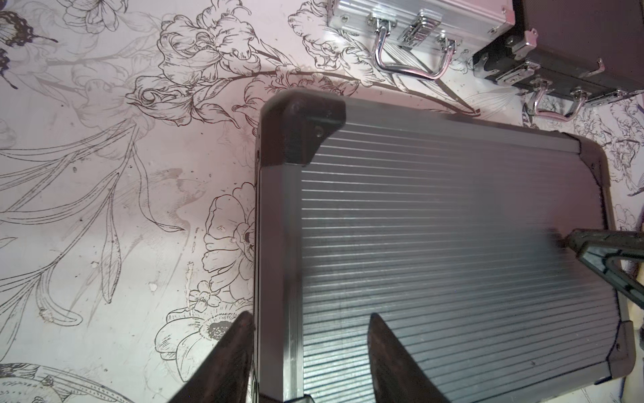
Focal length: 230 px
Align with the handle at column 448, row 45: left or right? -> right
How far must I push the gripper forward so the fingertips line up with the handle at column 448, row 45? Answer in millimeters. Digits only. -> 262
Give the up/down error between the gripper's forward axis and the handle at column 448, row 45, measured in the wrist camera view. Answer in millimeters. -> up 119
